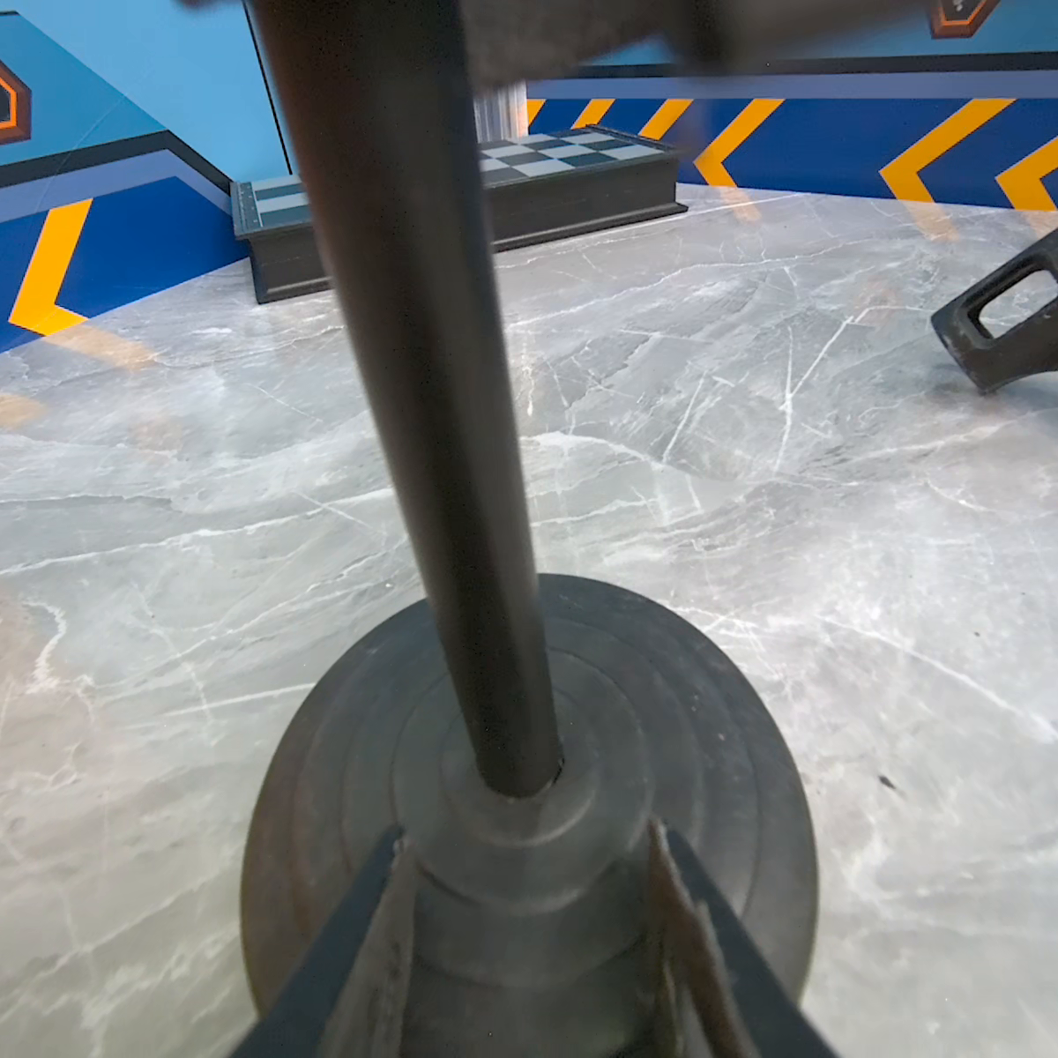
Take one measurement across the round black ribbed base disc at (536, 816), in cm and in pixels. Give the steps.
True size ~ 10.9 cm
Opposite edges: (253, 816), (808, 816)
Size in pixels = 808 - 253 = 555 px
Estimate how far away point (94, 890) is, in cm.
12.4
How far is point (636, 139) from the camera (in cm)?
46.9
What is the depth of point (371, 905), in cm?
7.4
